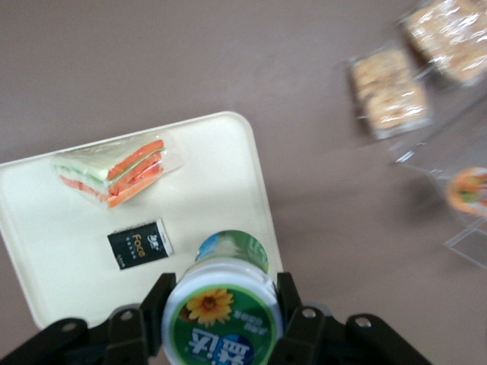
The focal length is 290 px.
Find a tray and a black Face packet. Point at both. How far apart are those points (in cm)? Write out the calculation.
Tray: pixel (55, 231), depth ≈ 42.8 cm
Black Face packet: pixel (144, 243), depth ≈ 40.2 cm
Offset in the image plane ≈ 14.3 cm
Depth offset = 42.8 − 40.2 = 2.6 cm
Total distance = √(offset in the image plane² + depth offset²) = √(14.3² + 2.6²) = 14.5 cm
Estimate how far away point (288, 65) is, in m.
0.391
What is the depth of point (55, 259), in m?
0.435
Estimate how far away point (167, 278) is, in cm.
13.6
